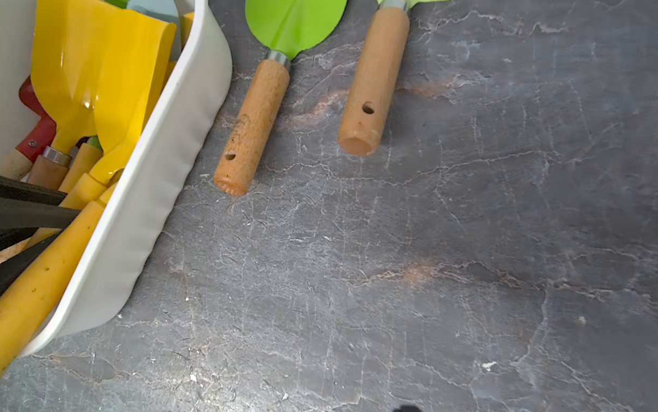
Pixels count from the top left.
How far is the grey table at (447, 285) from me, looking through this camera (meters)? 0.205
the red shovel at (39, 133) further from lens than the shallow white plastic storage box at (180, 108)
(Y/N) Y
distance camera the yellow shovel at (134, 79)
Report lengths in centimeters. 22.8
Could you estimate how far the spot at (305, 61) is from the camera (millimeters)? 248
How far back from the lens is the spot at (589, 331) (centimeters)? 19.0
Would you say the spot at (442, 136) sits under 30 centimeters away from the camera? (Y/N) Y
